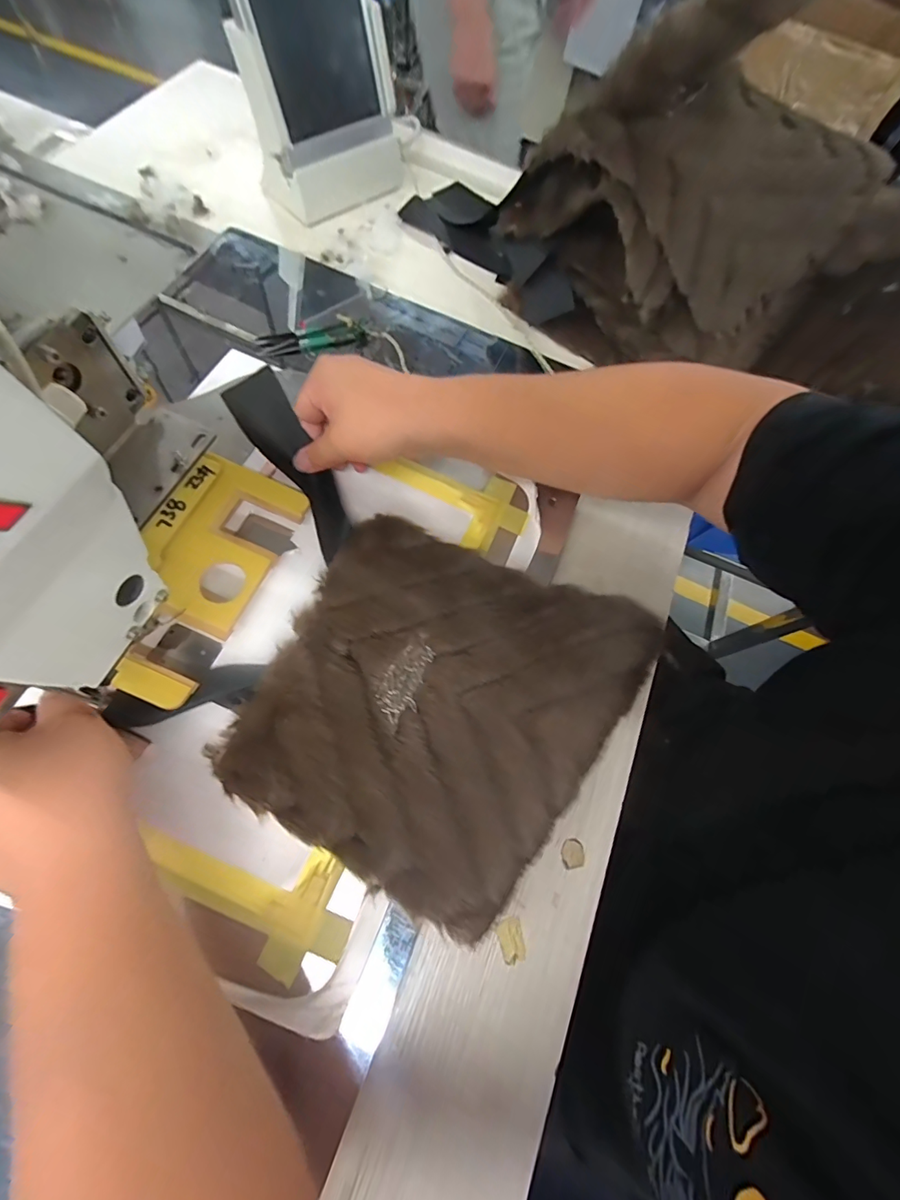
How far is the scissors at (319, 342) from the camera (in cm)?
44.5
